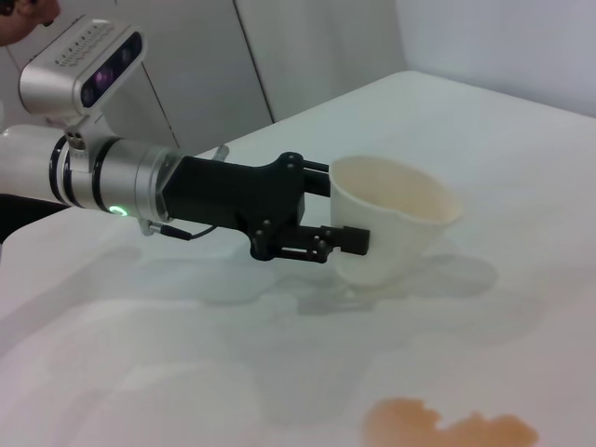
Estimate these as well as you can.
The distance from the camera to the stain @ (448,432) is 31.3 cm.
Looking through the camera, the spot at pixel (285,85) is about 166.0 cm away.
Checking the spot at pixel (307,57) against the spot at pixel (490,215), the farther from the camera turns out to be the spot at pixel (307,57).
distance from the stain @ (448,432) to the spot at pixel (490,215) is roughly 21.8 cm
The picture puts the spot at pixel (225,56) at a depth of 172.8 cm.
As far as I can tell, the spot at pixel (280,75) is 165.5 cm from the camera.
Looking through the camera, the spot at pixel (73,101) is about 32.5 cm away.
